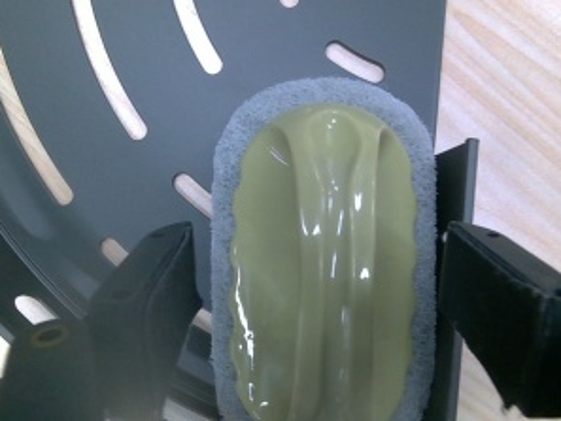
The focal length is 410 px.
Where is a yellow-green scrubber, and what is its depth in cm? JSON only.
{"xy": [323, 225], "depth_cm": 9.6}
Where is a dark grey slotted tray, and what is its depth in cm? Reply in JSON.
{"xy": [46, 263], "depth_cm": 16.7}
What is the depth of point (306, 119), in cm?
10.4
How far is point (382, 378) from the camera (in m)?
0.112
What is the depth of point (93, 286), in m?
0.168
